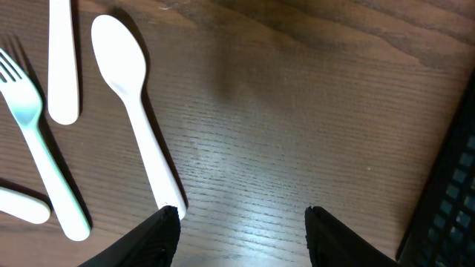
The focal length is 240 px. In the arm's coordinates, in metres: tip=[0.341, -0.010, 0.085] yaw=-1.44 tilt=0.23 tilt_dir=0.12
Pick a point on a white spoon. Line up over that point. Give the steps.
White spoon: at (20, 205)
Going straight down, the gripper lands at: (238, 149)
Gap right in the image ~ -0.181 m
Gap up in the image ~ -0.050 m
Image right, in the arm's axes = (cos(yaw), sin(yaw)) = (cos(-1.44), sin(-1.44)) = (0.130, -0.991)
Image up, in the arm's axes = (-sin(yaw), cos(yaw)) = (0.991, 0.130)
Move = gap right * image right + gap up * image up = -0.181 * (0.130, -0.991) + (-0.050) * (0.991, 0.130) = (-0.073, 0.173) m
Goal = tip + move = (0.341, -0.010) + (-0.073, 0.173) = (0.268, 0.163) m
Distance to move = sqrt((-0.073)**2 + 0.173**2) = 0.188 m
Lined up to begin with (within 0.02 m)? 0.188 >= 0.02, so no
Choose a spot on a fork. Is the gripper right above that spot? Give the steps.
Fork: at (18, 90)
Going straight down, the gripper lands at: (238, 149)
Gap right in the image ~ -0.162 m
Gap up in the image ~ 0.044 m
Image right, in the arm's axes = (cos(yaw), sin(yaw)) = (cos(-1.44), sin(-1.44)) = (0.130, -0.991)
Image up, in the arm's axes = (-sin(yaw), cos(yaw)) = (0.991, 0.130)
Move = gap right * image right + gap up * image up = -0.162 * (0.130, -0.991) + 0.044 * (0.991, 0.130) = (0.023, 0.166) m
Goal = tip + move = (0.341, -0.010) + (0.023, 0.166) = (0.364, 0.156) m
Distance to move = sqrt(0.023**2 + 0.166**2) = 0.168 m
Lined up (within 0.02 m)? 0.168 >= 0.02, so no
